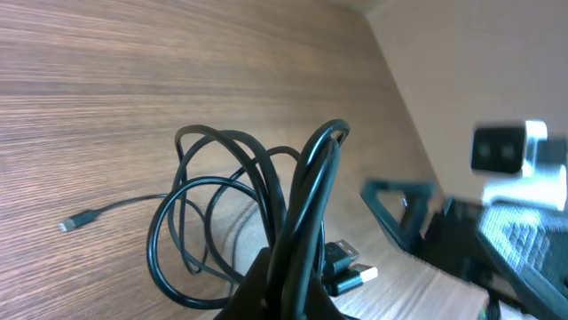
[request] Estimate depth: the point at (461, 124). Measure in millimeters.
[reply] 694 mm.
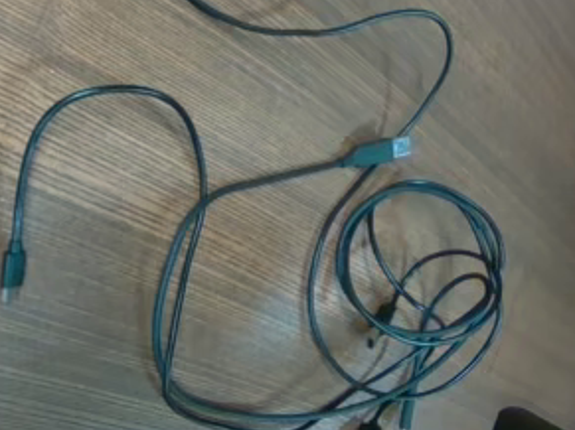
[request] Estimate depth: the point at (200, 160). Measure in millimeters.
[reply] 329 mm.
